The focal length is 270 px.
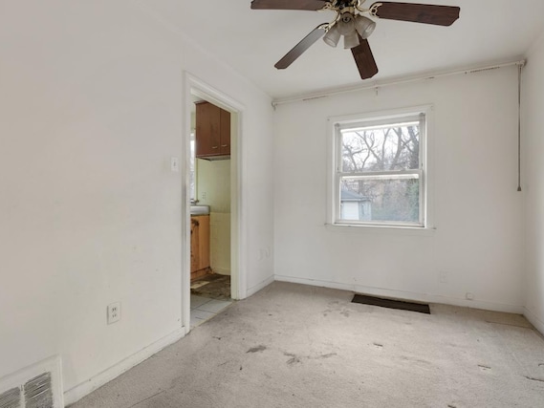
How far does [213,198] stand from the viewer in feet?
13.7

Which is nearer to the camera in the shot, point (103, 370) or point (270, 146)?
point (103, 370)

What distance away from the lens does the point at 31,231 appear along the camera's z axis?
1315 mm

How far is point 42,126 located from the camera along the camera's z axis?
1347mm

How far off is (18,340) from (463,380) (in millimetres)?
2382

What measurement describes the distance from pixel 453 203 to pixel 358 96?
61.5 inches

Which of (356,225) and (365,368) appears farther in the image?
(356,225)

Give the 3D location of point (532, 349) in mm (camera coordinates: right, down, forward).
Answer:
(1883, 1051, 1896)

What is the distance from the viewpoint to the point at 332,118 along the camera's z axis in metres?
3.23

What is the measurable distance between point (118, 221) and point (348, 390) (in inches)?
66.8

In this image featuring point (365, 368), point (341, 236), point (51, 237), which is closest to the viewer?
point (51, 237)

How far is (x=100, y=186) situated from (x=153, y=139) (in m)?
0.50

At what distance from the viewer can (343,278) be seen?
126 inches

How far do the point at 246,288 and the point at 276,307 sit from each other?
17.5 inches

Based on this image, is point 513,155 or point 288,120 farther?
point 288,120

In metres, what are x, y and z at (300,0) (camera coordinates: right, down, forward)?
(0.16, -1.10, 1.45)

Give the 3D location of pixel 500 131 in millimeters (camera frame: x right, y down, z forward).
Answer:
(2181, -693, 2506)

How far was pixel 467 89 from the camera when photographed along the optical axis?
8.59 feet

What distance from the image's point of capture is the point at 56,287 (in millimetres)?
1405

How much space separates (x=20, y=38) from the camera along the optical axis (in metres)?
1.28

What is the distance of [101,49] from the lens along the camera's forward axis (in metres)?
1.60

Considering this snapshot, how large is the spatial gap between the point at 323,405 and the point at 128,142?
1.91 meters

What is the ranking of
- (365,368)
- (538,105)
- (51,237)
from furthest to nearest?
(538,105)
(365,368)
(51,237)
